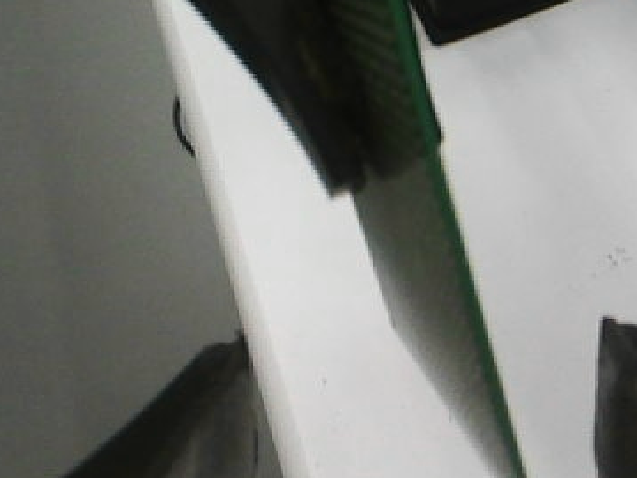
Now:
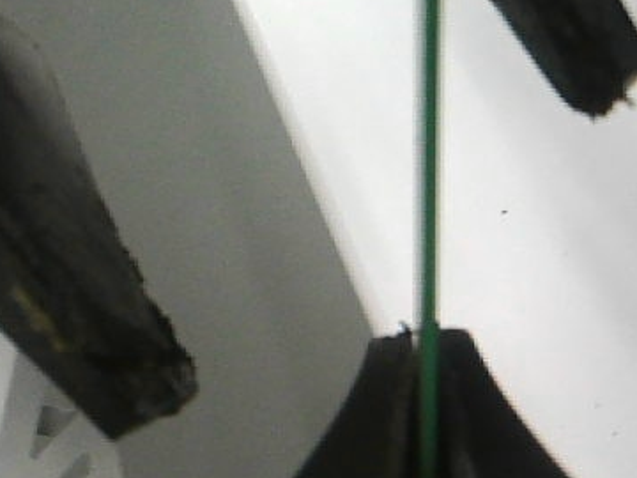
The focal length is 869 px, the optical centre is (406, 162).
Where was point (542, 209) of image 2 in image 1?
hidden
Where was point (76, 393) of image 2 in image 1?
moved
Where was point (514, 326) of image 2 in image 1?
[373, 311]
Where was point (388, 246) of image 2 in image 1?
[262, 218]
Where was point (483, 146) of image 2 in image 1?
hidden
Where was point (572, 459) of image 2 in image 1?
[409, 437]
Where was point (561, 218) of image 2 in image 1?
hidden
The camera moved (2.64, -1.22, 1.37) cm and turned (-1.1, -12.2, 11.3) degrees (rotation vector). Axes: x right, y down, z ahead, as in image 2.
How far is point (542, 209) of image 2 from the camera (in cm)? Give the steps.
Same point in image 1: hidden, so can't triangulate
Estimated depth ≈ 29.6 cm
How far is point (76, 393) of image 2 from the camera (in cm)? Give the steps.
Same point in image 1: it moved, so can't triangulate
Estimated depth ≈ 9.4 cm
